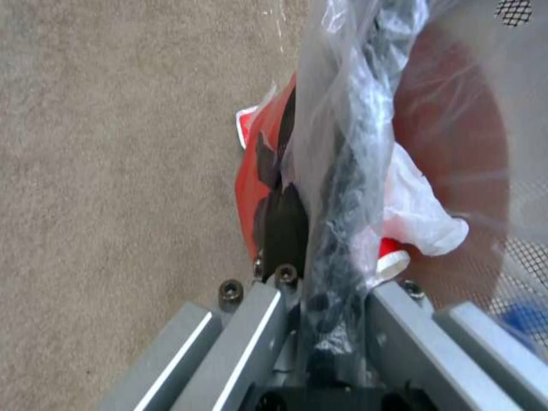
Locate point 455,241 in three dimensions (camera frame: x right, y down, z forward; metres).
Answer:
(0.142, 0.023, 0.215)

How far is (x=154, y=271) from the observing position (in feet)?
1.186

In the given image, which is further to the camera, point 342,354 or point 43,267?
point 43,267

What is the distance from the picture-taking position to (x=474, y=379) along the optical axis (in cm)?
6.0

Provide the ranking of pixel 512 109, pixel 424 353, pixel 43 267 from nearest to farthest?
pixel 424 353 < pixel 512 109 < pixel 43 267

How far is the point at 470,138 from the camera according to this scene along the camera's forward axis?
0.206 m

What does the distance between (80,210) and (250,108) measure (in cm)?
24.7

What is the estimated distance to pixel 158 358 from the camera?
0.071 meters

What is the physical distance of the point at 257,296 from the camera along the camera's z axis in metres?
0.086

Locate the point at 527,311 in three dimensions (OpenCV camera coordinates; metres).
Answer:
(0.168, 0.054, 0.182)

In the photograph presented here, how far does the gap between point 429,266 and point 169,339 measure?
22.3 cm

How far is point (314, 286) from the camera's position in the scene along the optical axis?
0.277ft

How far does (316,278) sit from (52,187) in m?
0.374

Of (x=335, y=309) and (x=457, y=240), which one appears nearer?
(x=335, y=309)

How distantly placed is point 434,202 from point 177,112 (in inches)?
12.81

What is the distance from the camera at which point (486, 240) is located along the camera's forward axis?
8.06 inches

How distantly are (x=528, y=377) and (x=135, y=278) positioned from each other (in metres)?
0.376

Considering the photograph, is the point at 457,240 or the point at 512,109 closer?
the point at 512,109

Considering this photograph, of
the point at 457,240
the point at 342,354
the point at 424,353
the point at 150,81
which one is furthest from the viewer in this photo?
the point at 150,81

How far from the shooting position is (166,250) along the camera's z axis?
369mm

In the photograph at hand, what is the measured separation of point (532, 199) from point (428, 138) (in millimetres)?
74

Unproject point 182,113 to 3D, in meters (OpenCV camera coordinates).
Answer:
(-0.127, -0.094, 0.389)

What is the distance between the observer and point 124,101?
36.5 cm
